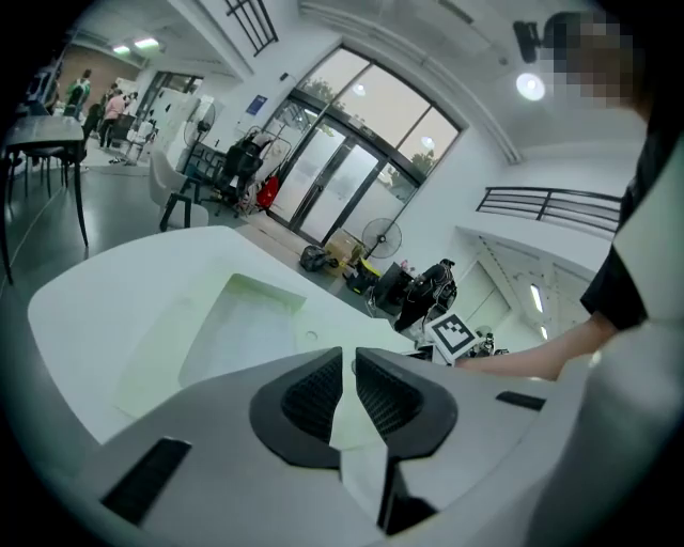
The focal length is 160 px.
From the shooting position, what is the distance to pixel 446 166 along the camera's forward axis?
8.812ft

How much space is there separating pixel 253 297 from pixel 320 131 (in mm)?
3656

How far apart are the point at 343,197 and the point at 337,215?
0.400 metres

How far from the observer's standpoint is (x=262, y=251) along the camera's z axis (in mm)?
529

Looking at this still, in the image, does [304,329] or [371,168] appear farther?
[371,168]

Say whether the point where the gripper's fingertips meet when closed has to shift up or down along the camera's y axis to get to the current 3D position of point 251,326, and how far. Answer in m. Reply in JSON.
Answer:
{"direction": "down", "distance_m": 0.052}

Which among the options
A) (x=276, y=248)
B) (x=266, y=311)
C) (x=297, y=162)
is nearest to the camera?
(x=266, y=311)

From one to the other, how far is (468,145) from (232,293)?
4.572 m

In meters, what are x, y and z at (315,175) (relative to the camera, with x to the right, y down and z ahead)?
(-0.606, -1.913, 2.954)

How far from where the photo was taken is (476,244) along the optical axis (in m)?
3.291

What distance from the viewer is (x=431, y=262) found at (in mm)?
3404

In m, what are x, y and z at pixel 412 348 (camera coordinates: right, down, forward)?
(0.286, 0.341, 0.627)

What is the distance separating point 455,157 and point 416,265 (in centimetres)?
254.3

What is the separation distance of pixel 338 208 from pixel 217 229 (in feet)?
9.951

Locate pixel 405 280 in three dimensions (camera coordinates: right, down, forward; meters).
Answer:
(1.080, 0.186, 2.807)

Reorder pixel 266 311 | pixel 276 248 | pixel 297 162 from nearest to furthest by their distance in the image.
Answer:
pixel 266 311
pixel 276 248
pixel 297 162

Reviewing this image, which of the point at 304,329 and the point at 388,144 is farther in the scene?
the point at 388,144

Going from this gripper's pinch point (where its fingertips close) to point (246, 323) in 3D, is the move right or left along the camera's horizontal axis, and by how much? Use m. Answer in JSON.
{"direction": "left", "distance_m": 0.193}

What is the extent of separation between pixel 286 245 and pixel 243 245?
2.317 metres

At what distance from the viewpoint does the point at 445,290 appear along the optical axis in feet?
6.552

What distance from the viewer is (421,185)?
3.029 m

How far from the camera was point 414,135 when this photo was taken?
2667 millimetres

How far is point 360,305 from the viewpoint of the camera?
8.535ft

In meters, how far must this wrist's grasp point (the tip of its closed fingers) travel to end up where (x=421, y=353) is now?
0.160

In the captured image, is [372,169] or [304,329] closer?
[304,329]

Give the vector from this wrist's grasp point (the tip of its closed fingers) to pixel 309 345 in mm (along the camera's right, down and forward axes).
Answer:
(-87, 111, 216)

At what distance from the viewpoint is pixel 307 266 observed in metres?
2.345
